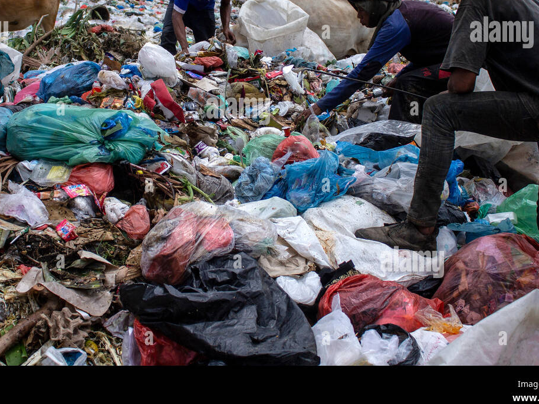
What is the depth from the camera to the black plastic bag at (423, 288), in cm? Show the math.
Edge pixels: (407, 287), (438, 287)
True span across the line of sight ≈ 17.8 cm
Span in the image = 438 − 407 = 31 px
Focal length ≈ 480 px
Depth = focal length × true span / span in the image = 480 × 17.8 / 31 = 275.6 cm
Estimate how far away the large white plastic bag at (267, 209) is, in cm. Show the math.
Edge pixels: (239, 209), (292, 204)
True span across the line of sight ≈ 34.3 cm
Span in the image = √((292 − 239)² + (209 − 204)²) = 53 px
Depth = focal length × true span / span in the image = 480 × 34.3 / 53 = 310.6 cm
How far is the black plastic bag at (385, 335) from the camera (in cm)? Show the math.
Edge pixels: (365, 326), (418, 362)
True span across the line of sight ≈ 28.8 cm
Span in the image = √((418 − 365)² + (362 − 326)²) = 64 px
Depth = focal length × true span / span in the image = 480 × 28.8 / 64 = 216.0 cm
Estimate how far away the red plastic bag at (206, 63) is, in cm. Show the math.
Edge pixels: (194, 63), (223, 62)
True span across the line of sight ≈ 32.7 cm
Span in the image = √((223 − 194)² + (63 − 62)²) = 29 px
Depth = focal length × true span / span in the image = 480 × 32.7 / 29 = 541.2 cm
